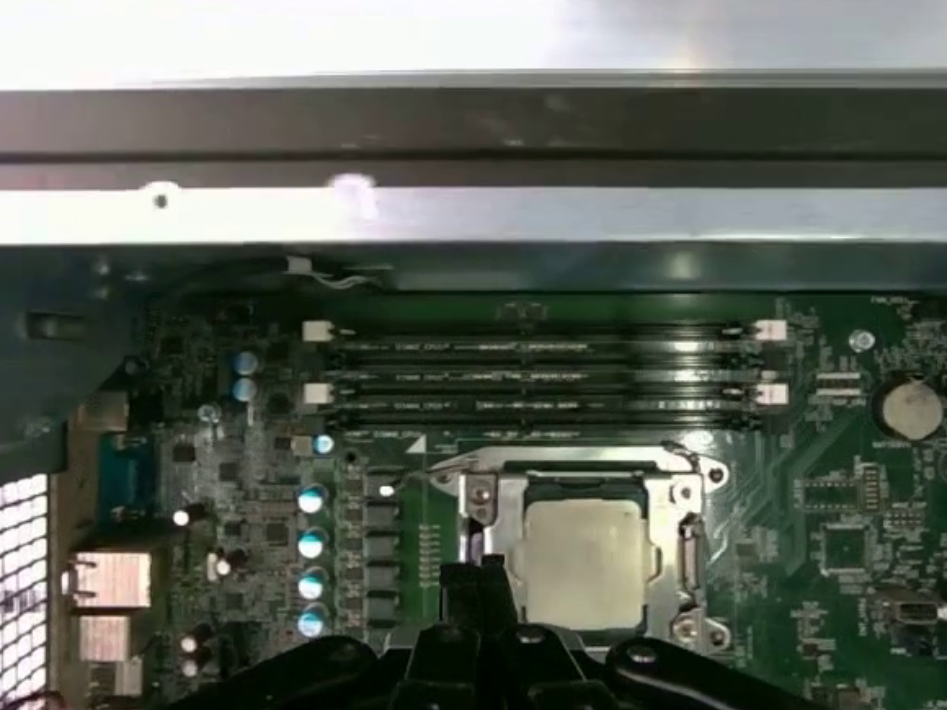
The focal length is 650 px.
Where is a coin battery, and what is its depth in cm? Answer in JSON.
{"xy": [908, 410], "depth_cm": 21.8}
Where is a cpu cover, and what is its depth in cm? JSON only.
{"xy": [686, 510], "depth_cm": 21.7}
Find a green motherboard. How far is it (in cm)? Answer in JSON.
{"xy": [848, 510], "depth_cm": 22.3}
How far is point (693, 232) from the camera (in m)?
0.077
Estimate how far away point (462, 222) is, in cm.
7.7
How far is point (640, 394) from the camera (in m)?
0.222
